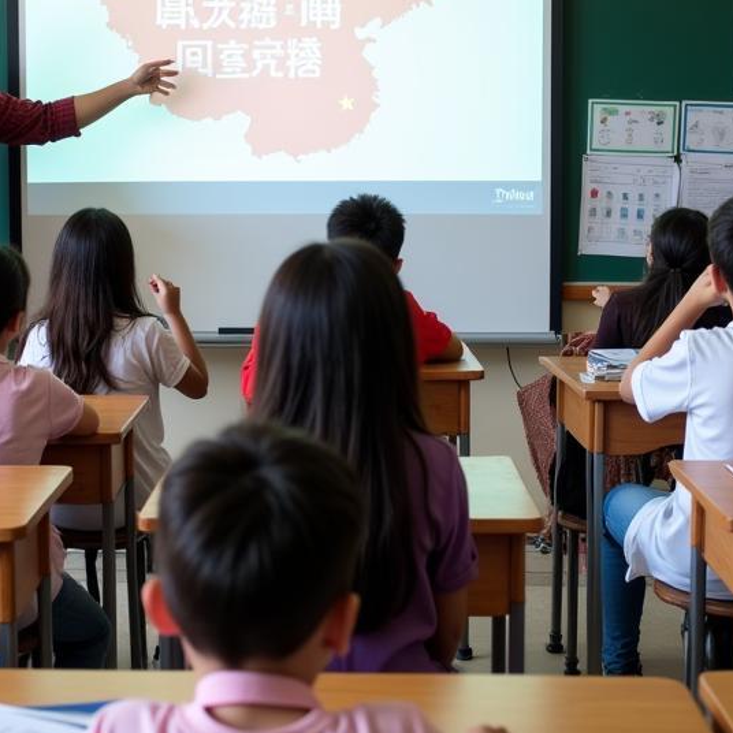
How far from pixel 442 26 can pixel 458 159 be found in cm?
44

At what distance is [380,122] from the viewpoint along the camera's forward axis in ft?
14.7

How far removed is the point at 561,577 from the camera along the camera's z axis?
3667 mm

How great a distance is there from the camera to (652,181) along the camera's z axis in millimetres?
4498

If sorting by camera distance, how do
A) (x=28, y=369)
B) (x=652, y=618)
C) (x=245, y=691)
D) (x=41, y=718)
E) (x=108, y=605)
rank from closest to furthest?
(x=245, y=691) < (x=41, y=718) < (x=28, y=369) < (x=108, y=605) < (x=652, y=618)

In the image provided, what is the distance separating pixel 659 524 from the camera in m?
2.76

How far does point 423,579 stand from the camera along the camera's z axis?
1.66 meters

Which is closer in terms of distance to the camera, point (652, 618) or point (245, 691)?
point (245, 691)

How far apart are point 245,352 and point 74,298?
4.62 feet

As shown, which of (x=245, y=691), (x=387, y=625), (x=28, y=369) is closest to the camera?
(x=245, y=691)

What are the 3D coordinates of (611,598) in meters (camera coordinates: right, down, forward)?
(0.56, 0.53, 3.19)

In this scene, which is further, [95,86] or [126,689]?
[95,86]

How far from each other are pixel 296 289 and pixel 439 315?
3.09m

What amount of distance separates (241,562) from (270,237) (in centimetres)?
355

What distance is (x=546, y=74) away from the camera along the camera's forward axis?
14.6 feet

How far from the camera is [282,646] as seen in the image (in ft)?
3.48

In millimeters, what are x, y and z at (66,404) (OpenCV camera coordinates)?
(-588, 73, 2679)

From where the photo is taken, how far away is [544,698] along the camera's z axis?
148 cm

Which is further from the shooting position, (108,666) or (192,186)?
(192,186)

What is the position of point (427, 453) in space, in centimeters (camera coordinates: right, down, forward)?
(7, 10, 165)

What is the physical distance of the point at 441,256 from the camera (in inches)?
180

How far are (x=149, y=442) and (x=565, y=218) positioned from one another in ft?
6.02

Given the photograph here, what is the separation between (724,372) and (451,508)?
1095 millimetres
